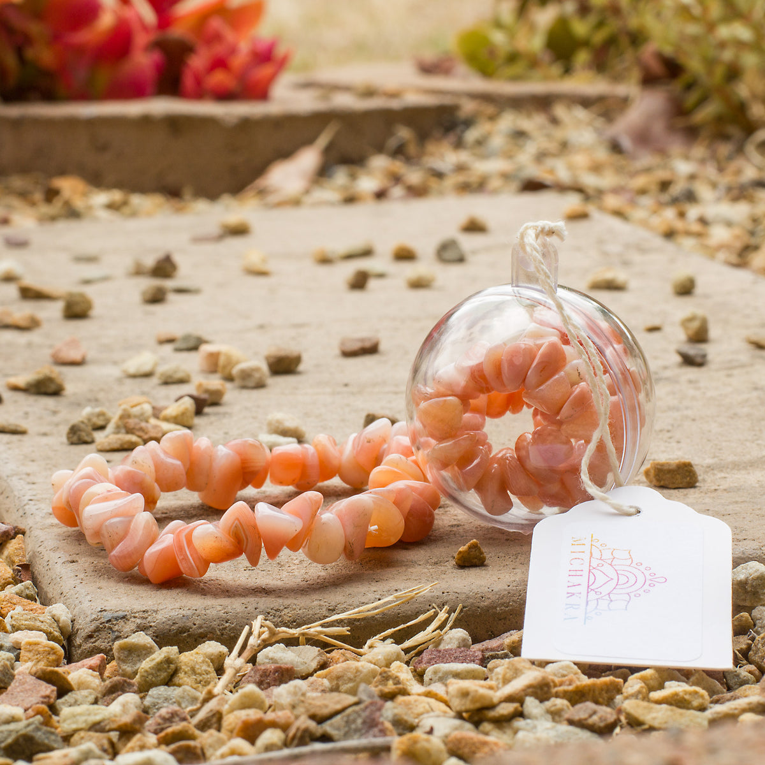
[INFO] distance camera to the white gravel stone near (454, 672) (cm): 28.9
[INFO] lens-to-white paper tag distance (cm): 28.6
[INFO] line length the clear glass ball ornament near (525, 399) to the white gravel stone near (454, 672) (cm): 5.7
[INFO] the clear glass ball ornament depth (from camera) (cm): 30.8
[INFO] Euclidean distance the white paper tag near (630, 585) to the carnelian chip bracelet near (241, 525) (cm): 7.7
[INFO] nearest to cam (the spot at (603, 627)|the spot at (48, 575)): spot at (603, 627)
